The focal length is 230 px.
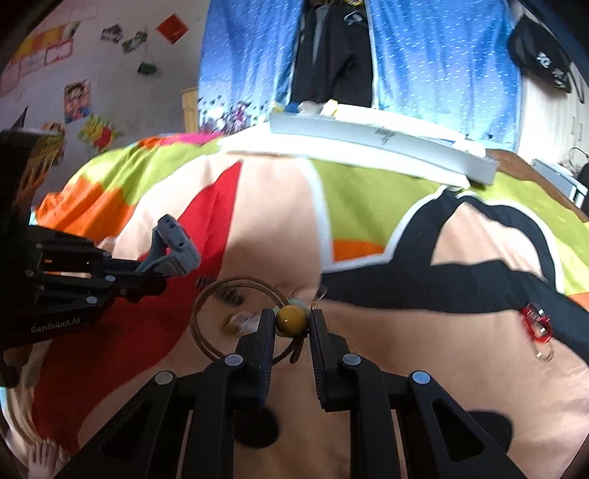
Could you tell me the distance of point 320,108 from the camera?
1.551 feet

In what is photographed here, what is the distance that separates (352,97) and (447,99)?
43.4 centimetres

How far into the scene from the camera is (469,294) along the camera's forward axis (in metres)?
0.151

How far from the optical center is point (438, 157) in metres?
0.239

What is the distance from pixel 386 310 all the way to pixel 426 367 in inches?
2.27

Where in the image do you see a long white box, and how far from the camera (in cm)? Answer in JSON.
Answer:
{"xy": [381, 141], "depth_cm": 26.8}

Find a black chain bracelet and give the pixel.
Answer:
(220, 293)

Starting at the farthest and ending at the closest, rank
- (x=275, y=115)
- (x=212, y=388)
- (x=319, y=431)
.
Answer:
(x=275, y=115) > (x=319, y=431) > (x=212, y=388)

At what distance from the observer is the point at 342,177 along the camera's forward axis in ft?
0.802

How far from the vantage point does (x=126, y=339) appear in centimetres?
12.7

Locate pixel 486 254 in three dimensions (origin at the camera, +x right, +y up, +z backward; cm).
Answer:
(18.4, -0.9, -16.3)

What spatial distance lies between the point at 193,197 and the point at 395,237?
0.779 ft

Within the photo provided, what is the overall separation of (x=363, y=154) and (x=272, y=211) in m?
0.136

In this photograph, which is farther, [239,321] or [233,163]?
[233,163]

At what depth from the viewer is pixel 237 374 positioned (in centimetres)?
7.0

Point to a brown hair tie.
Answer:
(200,315)

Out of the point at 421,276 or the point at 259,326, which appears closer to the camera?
the point at 259,326

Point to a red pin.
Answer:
(536, 326)

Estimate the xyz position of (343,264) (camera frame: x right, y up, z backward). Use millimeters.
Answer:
(44, -22, -202)

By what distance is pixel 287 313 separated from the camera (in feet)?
0.380

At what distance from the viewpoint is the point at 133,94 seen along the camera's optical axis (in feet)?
4.701
